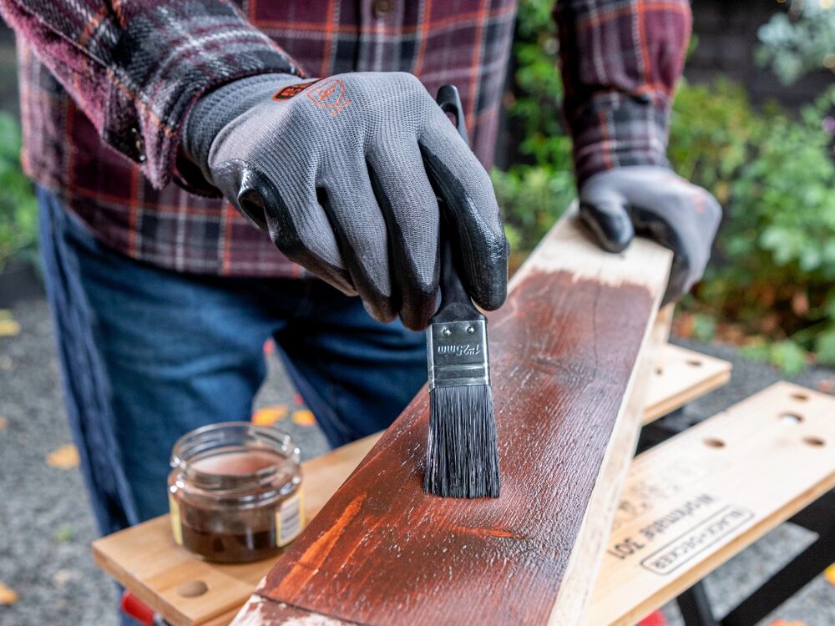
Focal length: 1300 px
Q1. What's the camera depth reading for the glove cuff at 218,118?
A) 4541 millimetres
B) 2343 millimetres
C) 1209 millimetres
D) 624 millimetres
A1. D

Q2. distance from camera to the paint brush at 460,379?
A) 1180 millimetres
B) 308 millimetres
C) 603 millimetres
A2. C

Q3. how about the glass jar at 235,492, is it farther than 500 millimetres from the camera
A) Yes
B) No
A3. A

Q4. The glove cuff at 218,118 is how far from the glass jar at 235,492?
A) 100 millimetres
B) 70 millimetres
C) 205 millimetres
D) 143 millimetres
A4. C

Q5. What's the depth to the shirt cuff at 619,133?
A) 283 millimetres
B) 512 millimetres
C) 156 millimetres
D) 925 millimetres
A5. D

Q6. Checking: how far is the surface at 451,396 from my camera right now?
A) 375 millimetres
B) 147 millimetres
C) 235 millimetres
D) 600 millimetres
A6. D

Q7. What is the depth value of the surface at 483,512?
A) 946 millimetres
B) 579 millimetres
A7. B

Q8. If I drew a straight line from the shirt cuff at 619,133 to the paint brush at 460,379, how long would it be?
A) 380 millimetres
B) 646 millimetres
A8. A

